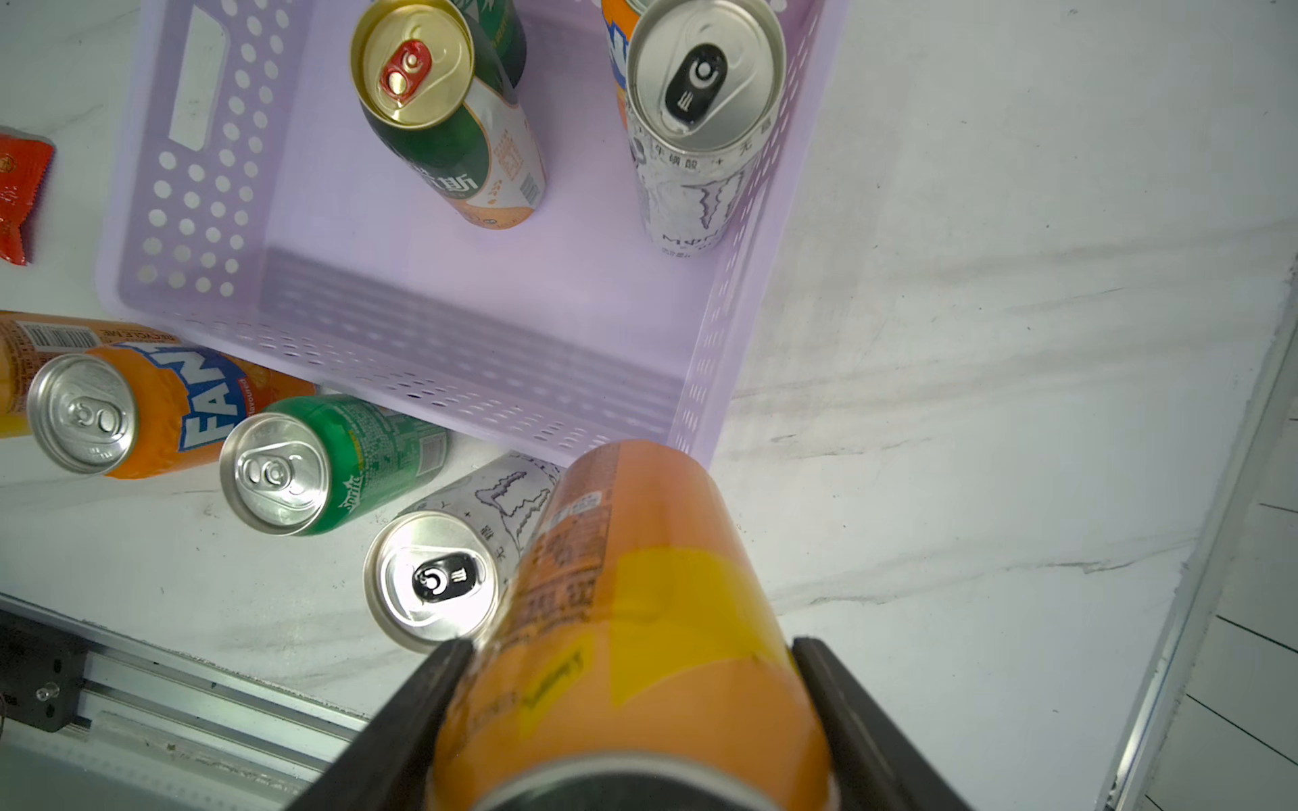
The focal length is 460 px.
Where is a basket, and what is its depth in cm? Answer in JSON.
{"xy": [543, 336], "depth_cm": 31.0}
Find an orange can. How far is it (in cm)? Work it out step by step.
Pixel: (137, 409)
Edge pixels: (171, 344), (171, 470)
Size in pixels = 470 - 344 = 126 px
Actual size ≈ 6.1 cm
Distance from the camera = focal length * actual size / size in pixels = 460 * 6.1 / 126 = 22.3 cm
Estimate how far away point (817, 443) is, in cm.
30.4
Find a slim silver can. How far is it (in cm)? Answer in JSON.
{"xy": [705, 57], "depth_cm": 15.7}
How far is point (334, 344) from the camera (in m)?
0.31
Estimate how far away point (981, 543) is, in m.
0.30
